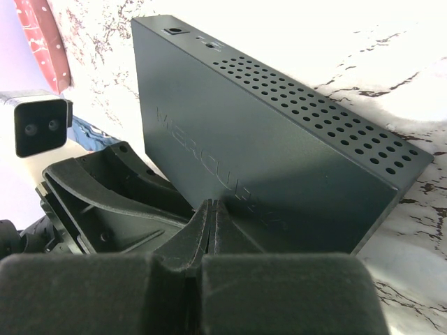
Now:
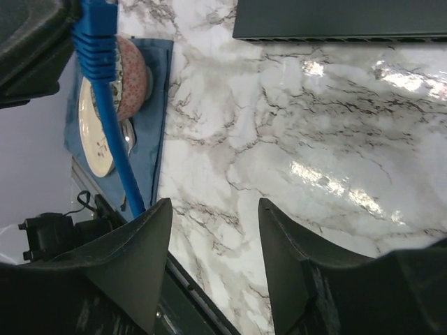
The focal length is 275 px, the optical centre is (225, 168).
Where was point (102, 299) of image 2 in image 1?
on the gripper
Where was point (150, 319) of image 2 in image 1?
on the gripper
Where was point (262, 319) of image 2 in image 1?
out of view
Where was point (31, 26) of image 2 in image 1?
moved
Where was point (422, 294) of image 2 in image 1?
on the gripper
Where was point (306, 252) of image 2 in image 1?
on the gripper
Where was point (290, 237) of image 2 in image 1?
on the gripper
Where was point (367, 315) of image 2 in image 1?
on the gripper
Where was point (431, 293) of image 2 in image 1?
on the gripper
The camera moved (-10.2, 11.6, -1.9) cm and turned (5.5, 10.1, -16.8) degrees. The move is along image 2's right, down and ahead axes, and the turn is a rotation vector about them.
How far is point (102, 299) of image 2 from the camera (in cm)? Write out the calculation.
In image 1: it moves with the camera, so can't triangulate
Estimated depth ≈ 6.5 cm
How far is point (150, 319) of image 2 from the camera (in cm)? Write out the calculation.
In image 1: it moves with the camera, so can't triangulate
Estimated depth ≈ 10.6 cm
